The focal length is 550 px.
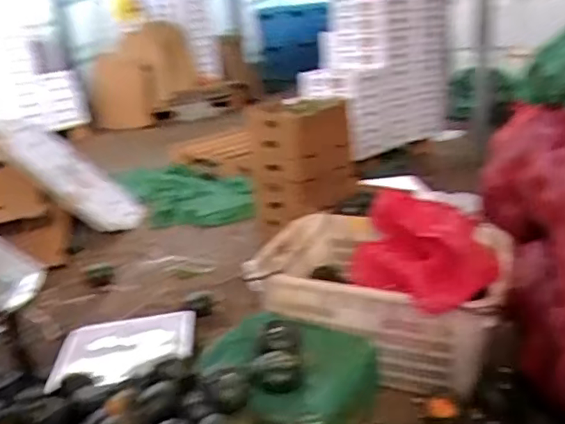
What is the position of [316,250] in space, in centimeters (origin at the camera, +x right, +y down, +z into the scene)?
(9.6, 11.1, 156.0)

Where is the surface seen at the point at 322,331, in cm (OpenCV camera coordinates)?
(9.0, 27.1, 123.8)

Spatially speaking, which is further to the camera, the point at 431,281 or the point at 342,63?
the point at 342,63

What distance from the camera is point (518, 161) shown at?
4.701ft

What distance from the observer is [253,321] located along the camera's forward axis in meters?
1.267

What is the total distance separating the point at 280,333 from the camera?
46.67 inches

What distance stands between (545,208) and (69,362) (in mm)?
1164

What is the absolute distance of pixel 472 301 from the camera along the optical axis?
1091mm

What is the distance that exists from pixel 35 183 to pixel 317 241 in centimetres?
124.8

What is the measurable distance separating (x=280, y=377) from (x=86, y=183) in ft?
6.307

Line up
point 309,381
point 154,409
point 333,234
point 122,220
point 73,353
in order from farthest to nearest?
point 122,220, point 333,234, point 73,353, point 309,381, point 154,409

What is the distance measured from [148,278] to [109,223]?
22.73 inches

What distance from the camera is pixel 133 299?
1879 millimetres

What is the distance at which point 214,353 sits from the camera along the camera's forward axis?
3.937 feet

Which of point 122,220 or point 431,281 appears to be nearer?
point 431,281

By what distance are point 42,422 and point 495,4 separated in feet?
6.949

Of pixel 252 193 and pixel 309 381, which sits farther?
pixel 252 193

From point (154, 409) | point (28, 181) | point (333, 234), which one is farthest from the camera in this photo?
point (28, 181)

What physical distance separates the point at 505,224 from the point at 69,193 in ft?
5.457

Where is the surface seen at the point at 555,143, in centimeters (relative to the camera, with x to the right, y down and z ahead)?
(74.0, -18.7, 148.4)

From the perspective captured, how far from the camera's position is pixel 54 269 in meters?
2.005

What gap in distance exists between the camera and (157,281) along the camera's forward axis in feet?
6.243

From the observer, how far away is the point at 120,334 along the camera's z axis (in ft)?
4.753
